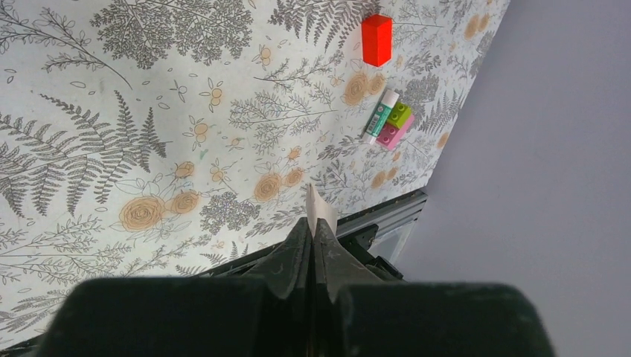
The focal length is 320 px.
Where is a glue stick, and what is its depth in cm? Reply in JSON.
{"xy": [386, 104], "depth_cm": 46.2}
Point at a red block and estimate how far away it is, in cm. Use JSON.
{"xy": [377, 24], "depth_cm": 35.7}
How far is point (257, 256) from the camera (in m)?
0.467
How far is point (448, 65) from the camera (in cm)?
55.2
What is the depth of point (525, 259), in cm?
69.0
